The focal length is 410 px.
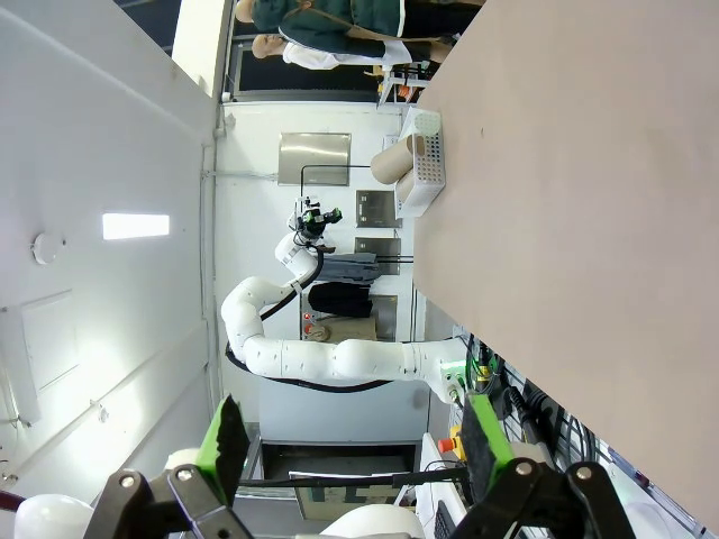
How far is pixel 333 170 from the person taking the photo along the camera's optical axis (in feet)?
13.59

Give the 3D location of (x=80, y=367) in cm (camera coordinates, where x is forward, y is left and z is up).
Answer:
(193.9, 164.0, -47.9)

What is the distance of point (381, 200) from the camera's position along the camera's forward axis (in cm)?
421.2

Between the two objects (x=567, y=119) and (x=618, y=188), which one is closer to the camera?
(x=618, y=188)

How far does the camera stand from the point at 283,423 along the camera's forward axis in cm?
404.1

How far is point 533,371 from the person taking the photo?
47.9 cm

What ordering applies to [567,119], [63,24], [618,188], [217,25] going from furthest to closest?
[217,25] > [63,24] > [567,119] > [618,188]

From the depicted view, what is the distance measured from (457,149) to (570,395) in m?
0.56

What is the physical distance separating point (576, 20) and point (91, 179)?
2552 mm

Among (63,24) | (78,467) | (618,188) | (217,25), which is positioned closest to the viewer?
(618,188)

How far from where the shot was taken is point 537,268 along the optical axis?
478 mm

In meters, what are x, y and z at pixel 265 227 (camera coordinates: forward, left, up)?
(4.160, 1.014, 0.608)

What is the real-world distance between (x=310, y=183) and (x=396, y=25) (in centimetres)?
252.0

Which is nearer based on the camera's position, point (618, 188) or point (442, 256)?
point (618, 188)

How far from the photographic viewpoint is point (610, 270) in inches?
13.03

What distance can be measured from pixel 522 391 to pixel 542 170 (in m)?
0.50

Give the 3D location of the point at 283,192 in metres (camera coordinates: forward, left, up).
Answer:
(4.130, 0.823, 0.970)

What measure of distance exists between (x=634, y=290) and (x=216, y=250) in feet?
13.99

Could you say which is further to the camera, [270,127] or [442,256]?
[270,127]

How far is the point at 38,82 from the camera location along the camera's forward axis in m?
1.39

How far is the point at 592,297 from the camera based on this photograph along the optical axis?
360 mm

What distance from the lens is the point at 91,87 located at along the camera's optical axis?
6.063 ft

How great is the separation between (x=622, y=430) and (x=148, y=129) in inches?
128.13
